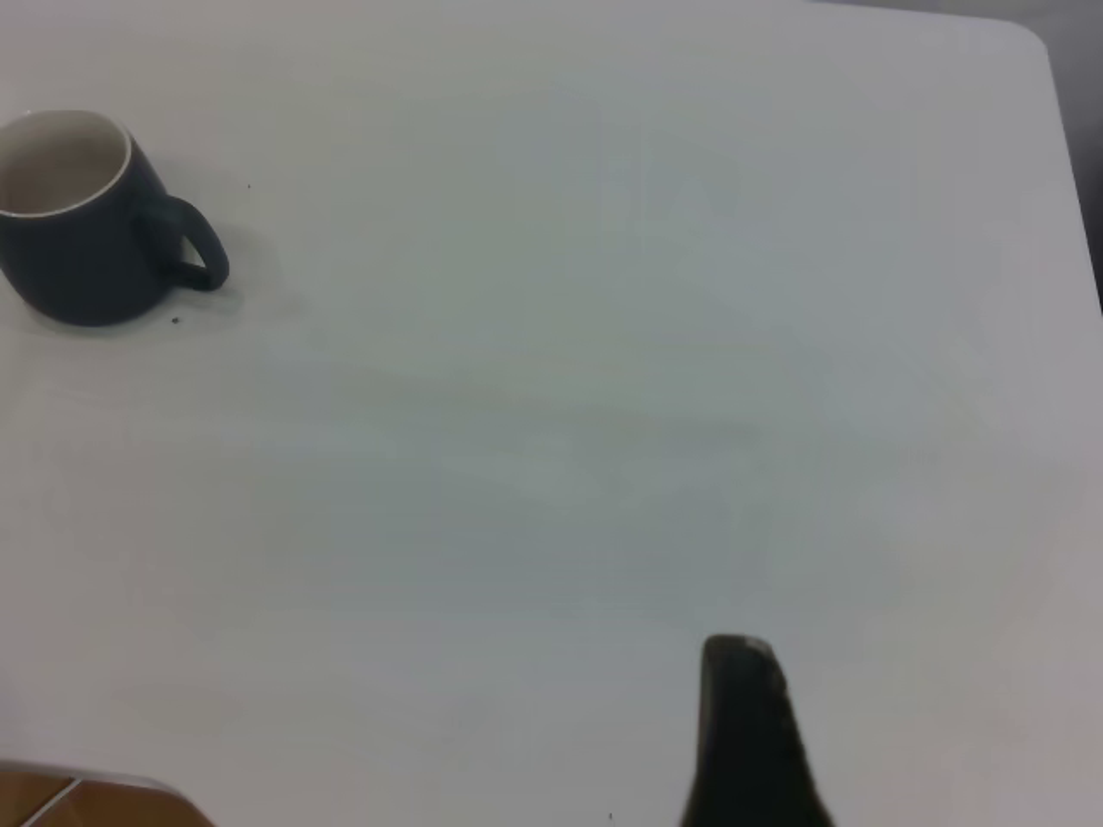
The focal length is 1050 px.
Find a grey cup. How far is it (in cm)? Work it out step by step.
Position in the image: (78, 216)
Edge pixels: (114, 123), (114, 323)
Span in pixels = 323 − 123 = 200 px
Physical span ≈ 10.2 cm
Depth = focal length × physical span / span in pixels = 1050 × 10.2 / 200 = 53.5 cm
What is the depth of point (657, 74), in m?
0.658
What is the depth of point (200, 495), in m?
0.508
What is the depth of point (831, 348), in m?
0.554
